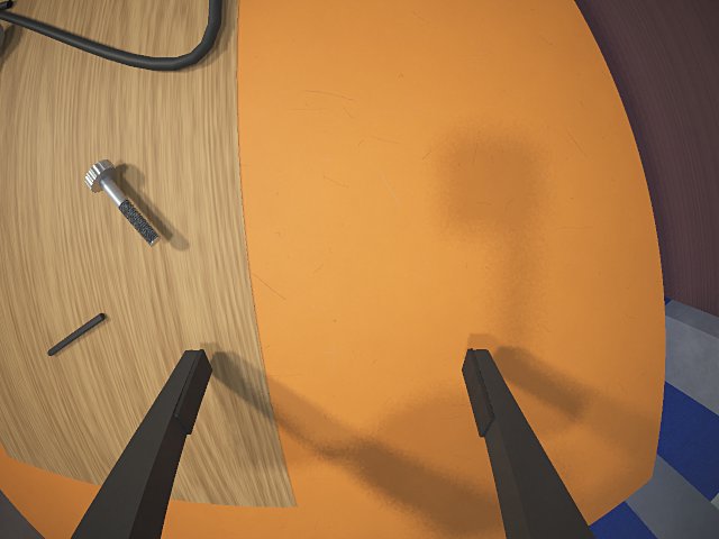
Estimate the camera's range to the bolt seen at (105, 182).

It's 0.110 m away.

Let me know the depth of the point at (518, 102).

0.127 m, roughly.

I'd like the distance from the camera to the point at (36, 291).

Roughly 0.125 m.

Tell me the distance from the viewpoint to the point at (502, 362).

I'd estimate 0.151 m.

Is the point at (252, 124) out past 0.06 m from the camera?

Yes

From this vantage point, how far off is the point at (27, 146)?

0.110 m or so.

From the camera, how far is the point at (311, 222)?

Around 0.131 m.

please estimate depth for the point at (319, 317)

Approximately 0.139 m.

